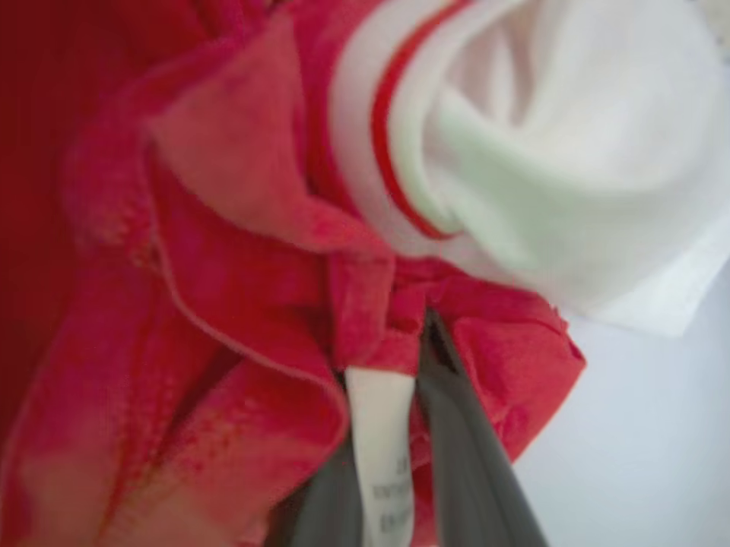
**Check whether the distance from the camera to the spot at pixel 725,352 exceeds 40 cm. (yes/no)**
No.

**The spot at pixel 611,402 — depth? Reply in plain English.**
The z-distance from the camera to the spot at pixel 611,402 is 20.0 cm.

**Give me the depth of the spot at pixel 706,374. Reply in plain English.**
In this image, the depth of the spot at pixel 706,374 is roughly 20.7 cm.

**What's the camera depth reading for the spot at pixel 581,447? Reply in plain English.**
From the lens, the spot at pixel 581,447 is about 19.8 cm away.

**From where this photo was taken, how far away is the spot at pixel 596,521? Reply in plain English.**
The range from the camera to the spot at pixel 596,521 is 19.7 cm.

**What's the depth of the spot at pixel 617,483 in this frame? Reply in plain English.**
The spot at pixel 617,483 sits 19.9 cm from the camera.

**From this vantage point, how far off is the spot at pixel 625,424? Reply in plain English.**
From where the picture was taken, the spot at pixel 625,424 is about 20.1 cm away.

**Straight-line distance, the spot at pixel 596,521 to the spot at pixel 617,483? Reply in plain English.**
The distance of the spot at pixel 596,521 from the spot at pixel 617,483 is about 2.6 cm.

